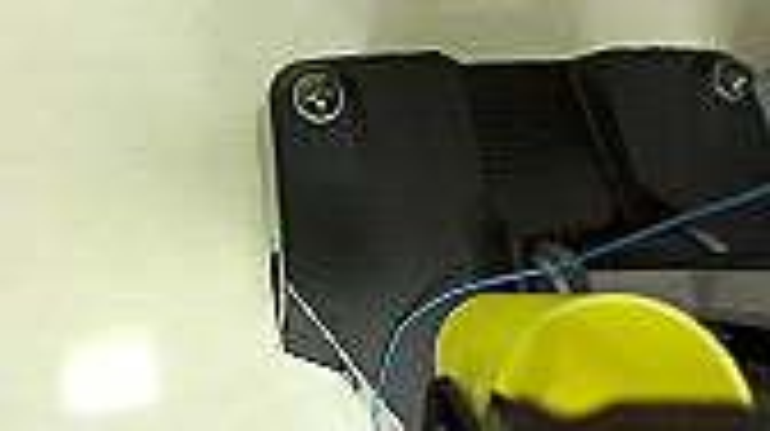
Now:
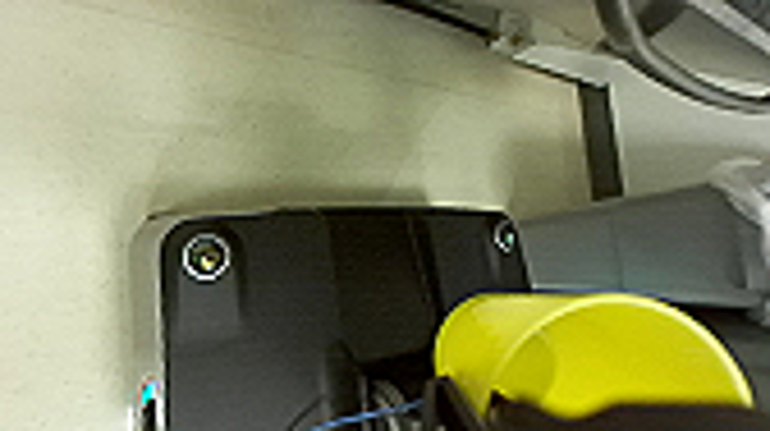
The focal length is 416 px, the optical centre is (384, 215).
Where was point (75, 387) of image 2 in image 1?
[233, 276]
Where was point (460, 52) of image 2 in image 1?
out of view
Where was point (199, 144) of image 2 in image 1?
[327, 39]
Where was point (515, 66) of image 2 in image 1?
out of view
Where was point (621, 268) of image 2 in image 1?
out of view
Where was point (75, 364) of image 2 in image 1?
[231, 255]
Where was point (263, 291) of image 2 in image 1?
[385, 138]
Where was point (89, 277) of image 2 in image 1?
[237, 174]
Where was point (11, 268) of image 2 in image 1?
[175, 165]
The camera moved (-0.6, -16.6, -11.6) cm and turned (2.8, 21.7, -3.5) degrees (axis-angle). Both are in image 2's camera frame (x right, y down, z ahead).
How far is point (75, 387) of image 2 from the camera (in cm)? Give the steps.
Same point in image 1: (233, 276)
Lens distortion: small
With the camera's turn undone = (233, 276) rotated by (-2.8, -21.7, 3.5) degrees = (6, 298)
Shift in y = 298 - 387 = -89 px
Pixels from centre = 298 - 215 = 83 px
Depth = (focal length * move down - pixels from centre * move ahead) / shift = (416 * (-16.6) - 83 * (-11.6)) / (-89) = (-6905.6 - (-962.8)) / (-89) = -5942.8 / (-89) = 66.8 cm
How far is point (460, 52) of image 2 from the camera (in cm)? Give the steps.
Same point in image 1: out of view, so can't triangulate
Depth by eye: about 123.8 cm
